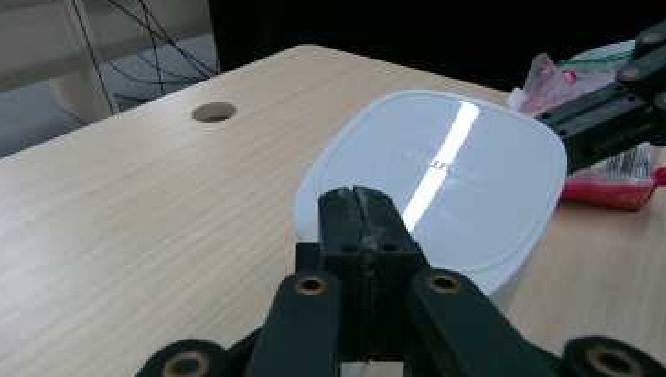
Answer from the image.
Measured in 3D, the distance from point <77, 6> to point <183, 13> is 39 cm.
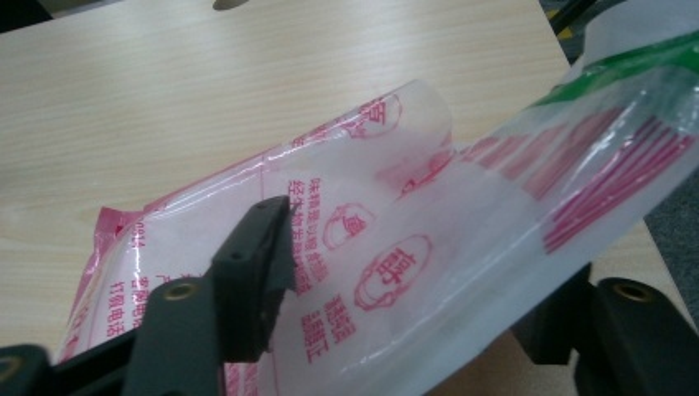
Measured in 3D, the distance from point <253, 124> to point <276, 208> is 14 cm.
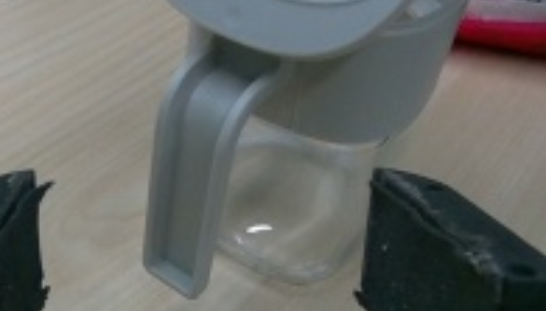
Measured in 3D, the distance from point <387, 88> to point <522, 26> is 21 cm.
